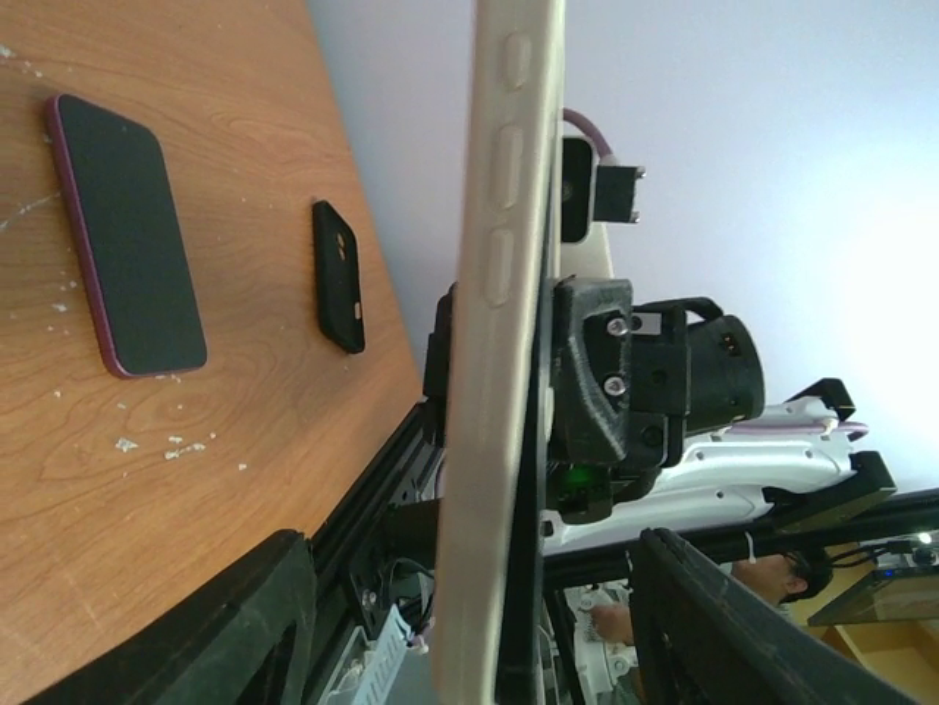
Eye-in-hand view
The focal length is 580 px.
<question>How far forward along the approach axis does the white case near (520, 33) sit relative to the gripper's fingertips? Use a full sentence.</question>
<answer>Only counting the approach direction, the white case near (520, 33) is forward of the fingertip plane by 1.6 cm.</answer>
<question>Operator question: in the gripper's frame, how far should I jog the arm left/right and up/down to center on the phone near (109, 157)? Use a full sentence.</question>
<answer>Move the gripper 19.3 cm to the left and 4.0 cm up.</answer>
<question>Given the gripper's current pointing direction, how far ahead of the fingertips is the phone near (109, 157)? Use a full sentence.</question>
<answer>The forward offset of the phone near (109, 157) from the gripper's fingertips along the approach axis is 24.3 cm.</answer>
